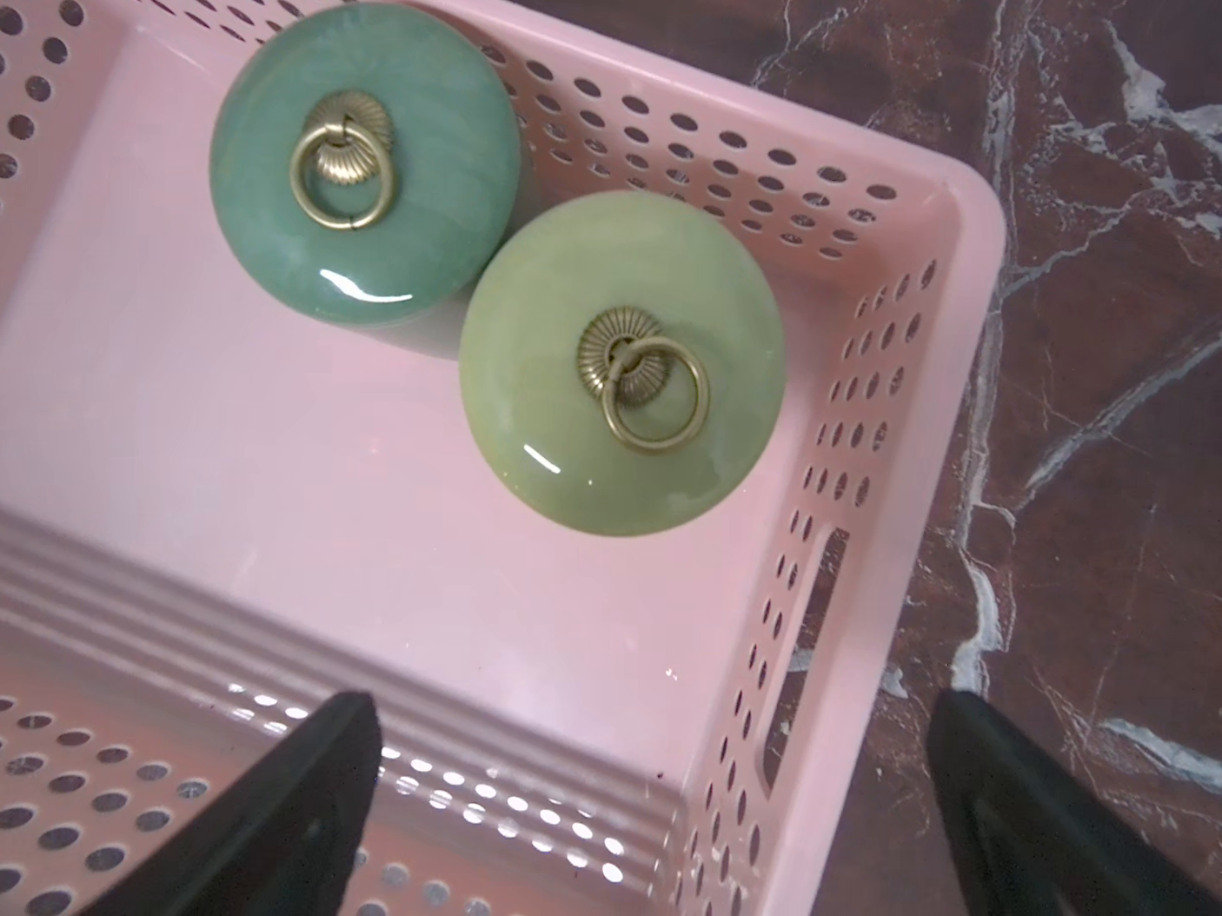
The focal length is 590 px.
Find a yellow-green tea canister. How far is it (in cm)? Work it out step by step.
Location: (554, 432)
Edges: (622, 191), (622, 535)
Size in pixels = 535 - 191 = 344 px
Real size ≈ 7.9 cm
Depth = focal length · real size / size in pixels = 590 · 7.9 / 344 = 13.5 cm
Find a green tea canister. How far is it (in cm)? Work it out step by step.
Location: (364, 252)
Edges: (223, 235), (507, 93)
Size in pixels = √((507 - 223)² + (235 - 93)²) = 318 px
Real size ≈ 7.9 cm
Depth = focal length · real size / size in pixels = 590 · 7.9 / 318 = 14.7 cm
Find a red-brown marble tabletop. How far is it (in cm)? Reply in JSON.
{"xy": [1185, 414], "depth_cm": 22.9}
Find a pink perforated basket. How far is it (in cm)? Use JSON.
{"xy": [964, 226], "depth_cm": 15.1}
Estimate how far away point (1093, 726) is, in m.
0.219
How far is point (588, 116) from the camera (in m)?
0.184
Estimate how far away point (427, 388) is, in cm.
22.9
